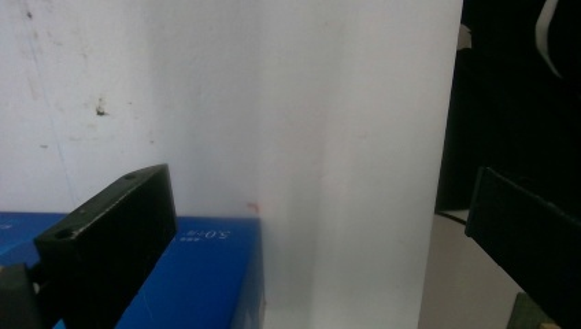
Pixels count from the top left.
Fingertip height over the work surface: 11.2 cm
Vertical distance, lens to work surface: 21.8 cm
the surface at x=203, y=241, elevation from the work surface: 3.9 cm
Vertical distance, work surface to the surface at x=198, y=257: 5.7 cm
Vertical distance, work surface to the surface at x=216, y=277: 7.6 cm
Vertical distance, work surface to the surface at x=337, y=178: 0.0 cm
